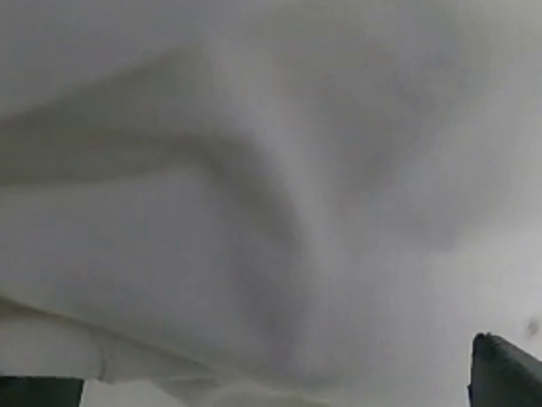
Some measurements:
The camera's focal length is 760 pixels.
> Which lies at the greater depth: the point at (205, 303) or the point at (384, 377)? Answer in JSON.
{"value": "point at (384, 377)"}
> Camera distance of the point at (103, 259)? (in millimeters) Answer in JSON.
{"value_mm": 140}
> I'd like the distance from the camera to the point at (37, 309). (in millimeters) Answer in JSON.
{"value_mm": 141}
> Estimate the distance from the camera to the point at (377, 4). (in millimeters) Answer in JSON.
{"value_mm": 133}
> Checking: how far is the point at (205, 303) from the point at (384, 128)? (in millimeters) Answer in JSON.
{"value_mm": 50}
